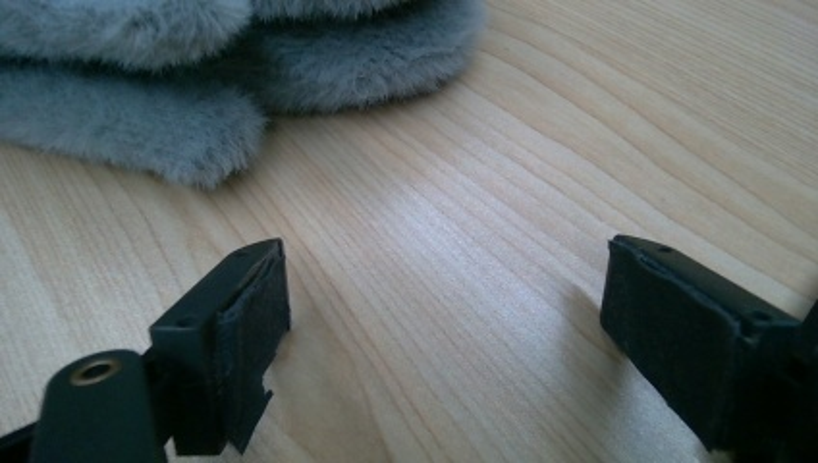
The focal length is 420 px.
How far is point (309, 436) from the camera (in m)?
0.092
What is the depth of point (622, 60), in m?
0.150
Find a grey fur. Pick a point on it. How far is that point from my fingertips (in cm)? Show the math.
Where the fingertips would meet: pixel (441, 263), depth ~ 11.2 cm
Grey fur: pixel (172, 130), depth ~ 11.4 cm
Forward = object depth - fingertip depth = 11.4 - 11.2 = 0.2 cm
Right of the fingertips ~ -7.3 cm
Down from the fingertips ~ -3.6 cm
Distance = sqrt(forward**2 + right**2 + down**2) = sqrt(0.2**2 + (-7.3)**2 + (-3.6)**2) = 8.1 cm
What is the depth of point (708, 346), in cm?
6.3
